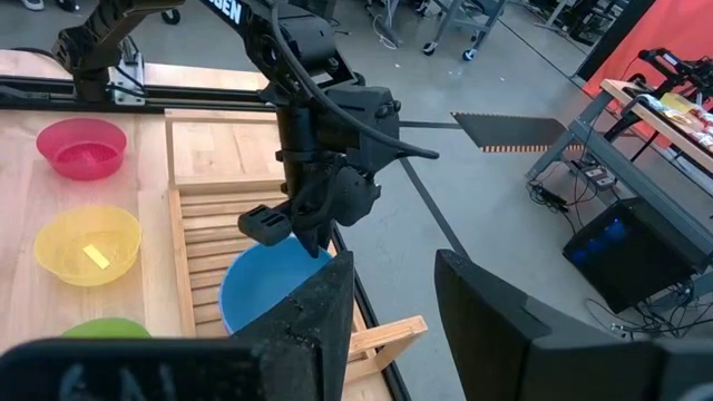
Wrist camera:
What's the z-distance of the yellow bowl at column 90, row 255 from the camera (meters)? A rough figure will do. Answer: 0.51 m.
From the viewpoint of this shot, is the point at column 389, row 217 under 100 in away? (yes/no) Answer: Yes.
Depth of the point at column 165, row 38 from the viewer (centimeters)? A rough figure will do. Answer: 249 cm.
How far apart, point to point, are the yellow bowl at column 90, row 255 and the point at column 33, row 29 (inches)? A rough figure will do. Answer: 100 in.
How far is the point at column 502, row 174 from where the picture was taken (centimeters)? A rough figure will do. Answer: 268 cm.
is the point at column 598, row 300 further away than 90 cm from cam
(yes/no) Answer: Yes.
